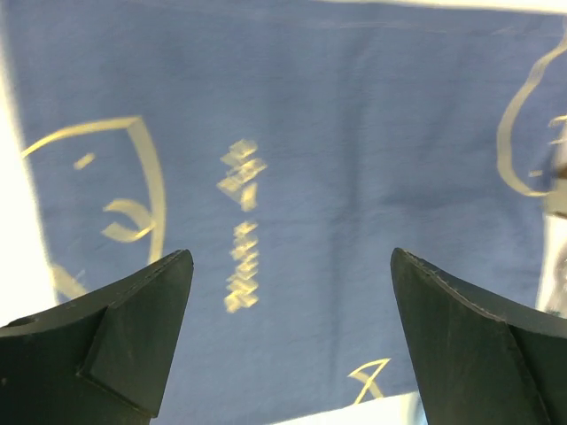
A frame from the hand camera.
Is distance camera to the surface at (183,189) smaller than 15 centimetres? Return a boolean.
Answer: false
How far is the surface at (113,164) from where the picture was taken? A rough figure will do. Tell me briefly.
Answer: 27 centimetres from the camera.
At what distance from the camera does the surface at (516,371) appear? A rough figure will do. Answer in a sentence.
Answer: The surface at (516,371) sits about 7 centimetres away.
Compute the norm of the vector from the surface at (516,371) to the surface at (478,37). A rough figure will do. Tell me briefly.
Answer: Straight line: 36 centimetres.
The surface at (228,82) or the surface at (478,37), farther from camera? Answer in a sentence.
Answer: The surface at (478,37) is deeper.
